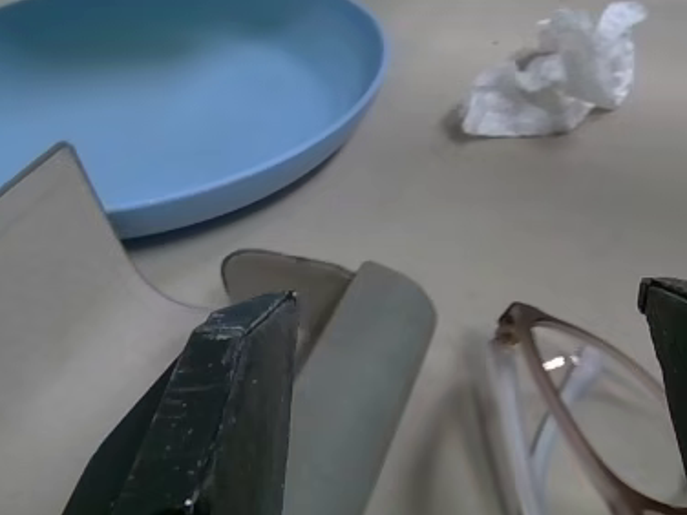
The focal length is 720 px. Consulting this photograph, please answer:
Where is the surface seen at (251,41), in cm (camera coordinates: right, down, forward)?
(-4.0, -9.4, 31.4)

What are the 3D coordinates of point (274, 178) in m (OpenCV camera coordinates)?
(-0.021, -0.024, 0.222)

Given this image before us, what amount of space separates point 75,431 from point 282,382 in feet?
0.330

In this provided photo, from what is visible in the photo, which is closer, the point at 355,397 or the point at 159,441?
the point at 159,441

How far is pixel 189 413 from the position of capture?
6.9 cm

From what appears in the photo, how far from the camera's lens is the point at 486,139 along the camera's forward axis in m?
0.257

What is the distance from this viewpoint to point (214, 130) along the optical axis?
10.44 inches

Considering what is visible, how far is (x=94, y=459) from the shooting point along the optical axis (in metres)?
0.067

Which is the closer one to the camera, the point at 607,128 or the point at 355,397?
the point at 355,397

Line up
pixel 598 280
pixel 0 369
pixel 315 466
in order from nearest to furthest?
1. pixel 315 466
2. pixel 0 369
3. pixel 598 280

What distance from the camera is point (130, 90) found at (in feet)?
0.953

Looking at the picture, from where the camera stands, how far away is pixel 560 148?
0.822ft

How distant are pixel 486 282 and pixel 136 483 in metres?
0.151

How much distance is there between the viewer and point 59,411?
0.577ft

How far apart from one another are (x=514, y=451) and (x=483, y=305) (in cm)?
4.6

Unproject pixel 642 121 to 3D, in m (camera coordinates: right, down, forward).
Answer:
(0.112, -0.051, 0.261)

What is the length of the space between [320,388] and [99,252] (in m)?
0.075

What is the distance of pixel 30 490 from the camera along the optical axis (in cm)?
16.4

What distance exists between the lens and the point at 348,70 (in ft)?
0.923

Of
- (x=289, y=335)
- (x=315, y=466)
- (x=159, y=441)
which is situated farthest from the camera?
(x=315, y=466)

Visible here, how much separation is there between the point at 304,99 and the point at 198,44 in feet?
0.225

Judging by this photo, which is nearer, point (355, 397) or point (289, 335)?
point (289, 335)

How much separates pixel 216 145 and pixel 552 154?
0.119m
